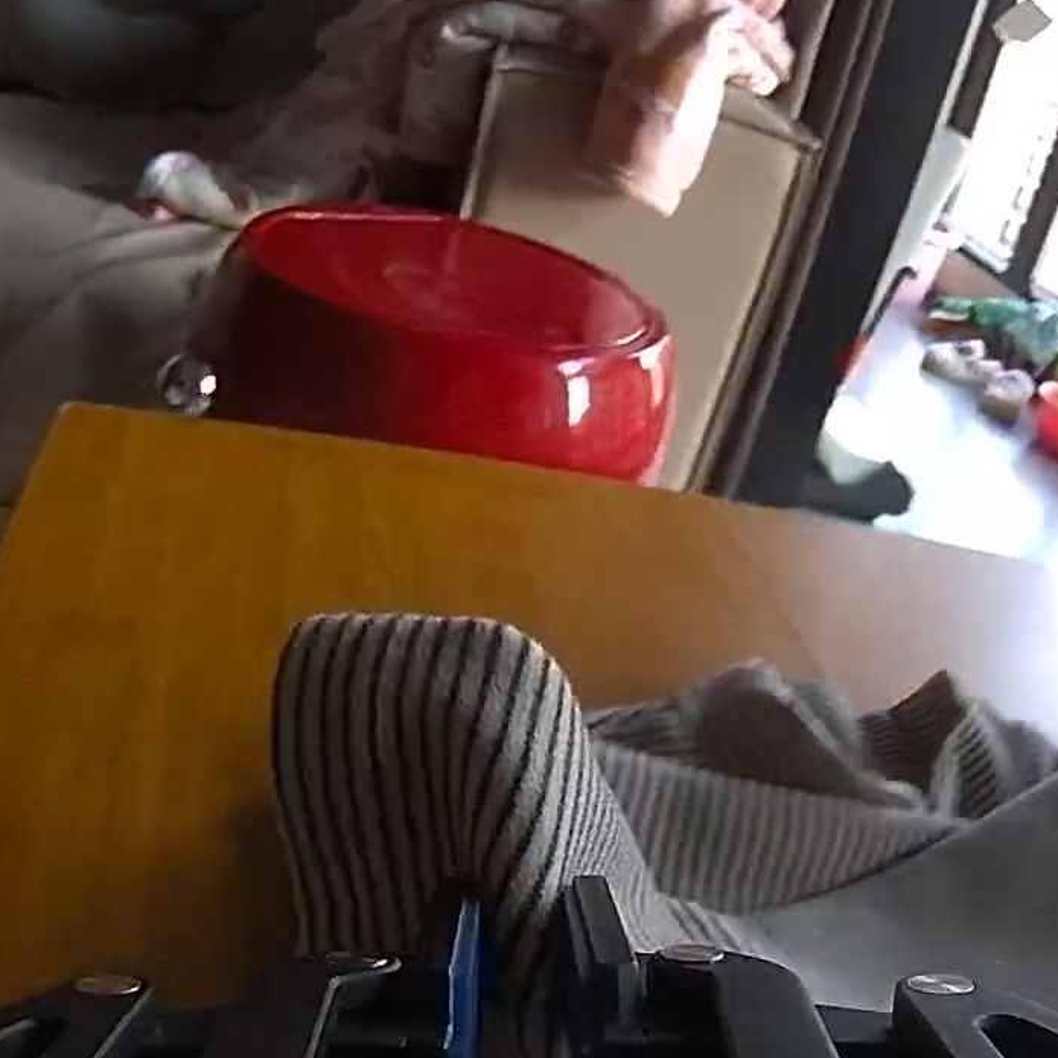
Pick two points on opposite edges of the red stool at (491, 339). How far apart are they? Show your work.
Physical size: about 23.0 cm
Edge pixels: (205, 295), (670, 368)
Size in the image = sqrt((670 - 205)^2 + (368 - 295)^2) = 471 px
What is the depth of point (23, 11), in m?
1.04
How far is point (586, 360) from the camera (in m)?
0.51
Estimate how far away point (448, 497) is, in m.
0.41
